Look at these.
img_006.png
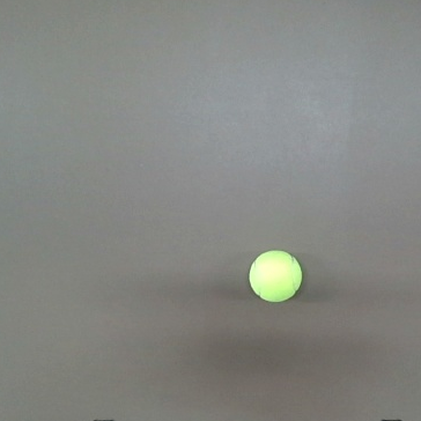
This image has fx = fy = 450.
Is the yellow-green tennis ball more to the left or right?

right

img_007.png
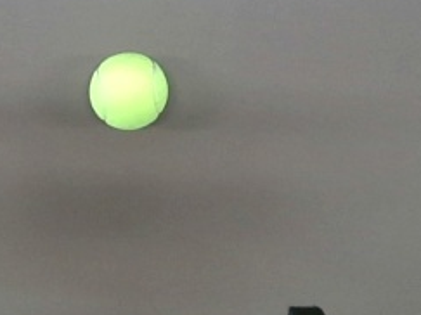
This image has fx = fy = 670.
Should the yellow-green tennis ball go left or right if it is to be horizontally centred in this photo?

right

